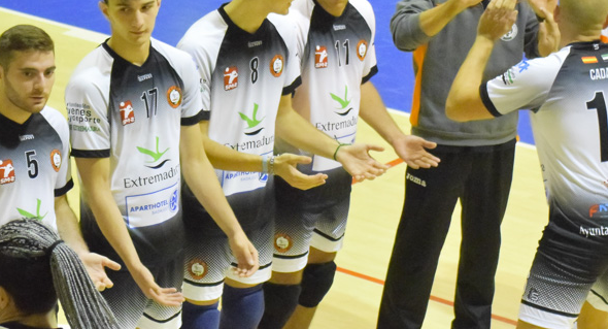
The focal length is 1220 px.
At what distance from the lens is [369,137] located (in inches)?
377

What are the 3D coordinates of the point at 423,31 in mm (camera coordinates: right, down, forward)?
(564, -631, 5873)

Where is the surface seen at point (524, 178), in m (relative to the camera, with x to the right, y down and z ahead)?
(1.57, 0.10, 8.85)

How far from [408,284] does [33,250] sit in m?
3.58

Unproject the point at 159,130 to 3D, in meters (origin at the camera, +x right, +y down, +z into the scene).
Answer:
(-0.57, -0.13, 4.82)

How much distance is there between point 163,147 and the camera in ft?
15.9

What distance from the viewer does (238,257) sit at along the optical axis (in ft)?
16.2

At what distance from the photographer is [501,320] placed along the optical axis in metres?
7.08

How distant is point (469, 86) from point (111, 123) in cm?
150

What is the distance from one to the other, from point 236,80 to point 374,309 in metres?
2.36

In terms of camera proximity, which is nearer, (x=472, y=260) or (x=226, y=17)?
(x=226, y=17)

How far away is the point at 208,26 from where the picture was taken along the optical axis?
17.1 ft

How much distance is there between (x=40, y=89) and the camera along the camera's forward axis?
14.5 ft

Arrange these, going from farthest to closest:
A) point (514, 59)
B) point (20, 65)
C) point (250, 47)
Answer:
point (514, 59) → point (250, 47) → point (20, 65)

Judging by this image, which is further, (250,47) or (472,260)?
(472,260)

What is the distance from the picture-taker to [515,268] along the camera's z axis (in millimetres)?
7608

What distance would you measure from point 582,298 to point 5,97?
2.52 metres

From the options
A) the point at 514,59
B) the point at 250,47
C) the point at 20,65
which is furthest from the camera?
the point at 514,59

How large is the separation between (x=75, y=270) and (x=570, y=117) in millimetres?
2623

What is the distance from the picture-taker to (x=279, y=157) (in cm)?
504

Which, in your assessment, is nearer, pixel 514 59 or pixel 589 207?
pixel 589 207

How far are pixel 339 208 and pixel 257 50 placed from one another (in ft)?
3.52

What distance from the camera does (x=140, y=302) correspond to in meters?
4.95
